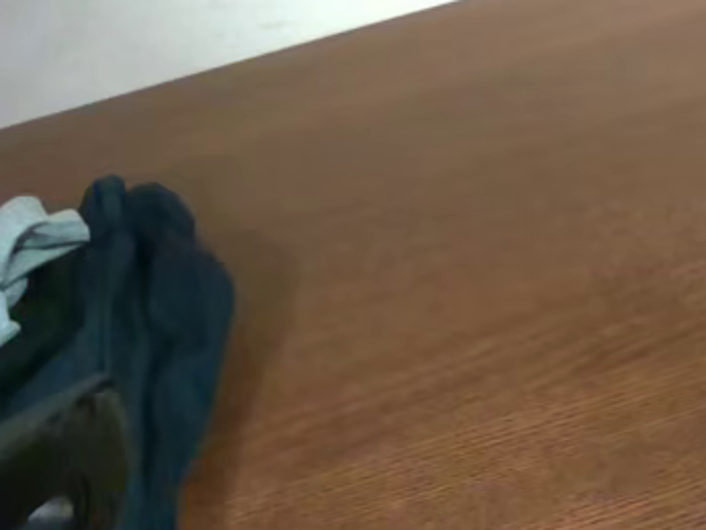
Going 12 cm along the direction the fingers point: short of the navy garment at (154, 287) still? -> Yep
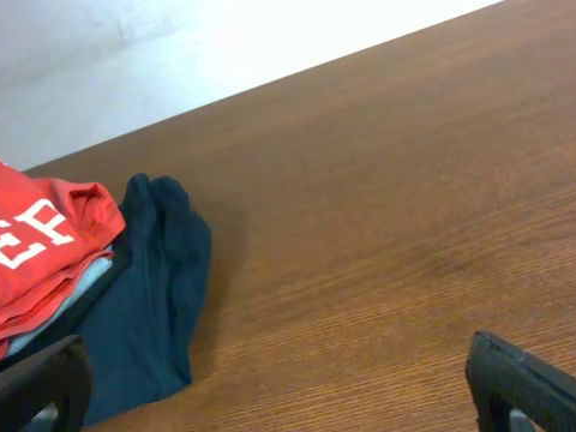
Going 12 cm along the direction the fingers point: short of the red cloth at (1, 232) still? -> Yep
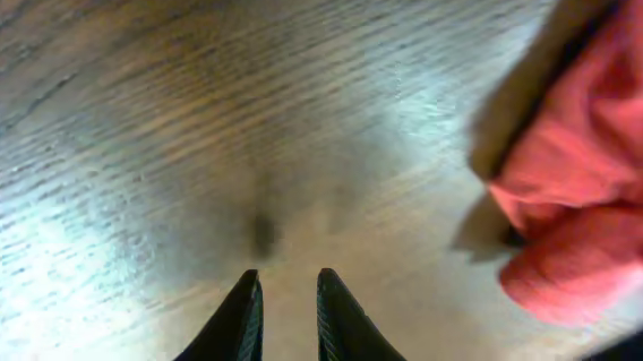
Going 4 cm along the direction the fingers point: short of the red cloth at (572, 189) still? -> Nope
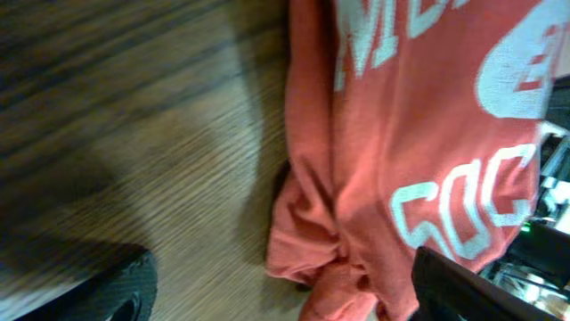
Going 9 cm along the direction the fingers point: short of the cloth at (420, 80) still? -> Nope
